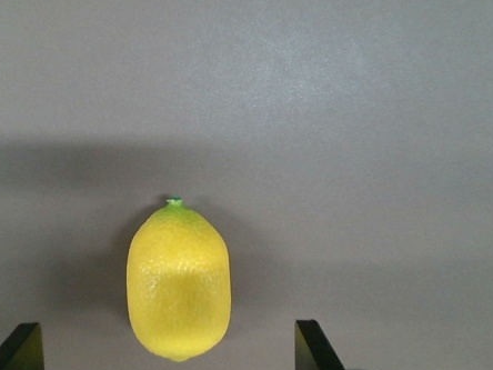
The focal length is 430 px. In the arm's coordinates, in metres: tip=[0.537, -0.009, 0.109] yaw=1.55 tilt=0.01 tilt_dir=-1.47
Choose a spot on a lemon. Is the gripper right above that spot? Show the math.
Lemon: at (179, 262)
Going straight down, the gripper lands at: (177, 274)
Gap right in the picture ≈ 0.002 m
Gap up in the picture ≈ 0.005 m
Picture right, in the arm's axes = (cos(yaw), sin(yaw)) = (cos(1.55), sin(1.55)) = (0.021, 1.000)
Picture up, in the arm's axes = (-sin(yaw), cos(yaw)) = (-1.000, 0.021)
Move = gap right * picture right + gap up * picture up = 0.002 * (0.021, 1.000) + 0.005 * (-1.000, 0.021) = (-0.005, 0.002) m
New position = tip + move = (0.537, -0.009) + (-0.005, 0.002) = (0.532, -0.007) m
Length of the move = sqrt((-0.005)^2 + 0.002^2) = 0.005 m
Lined up (within 0.02 m)? 0.005 < 0.02, so yes
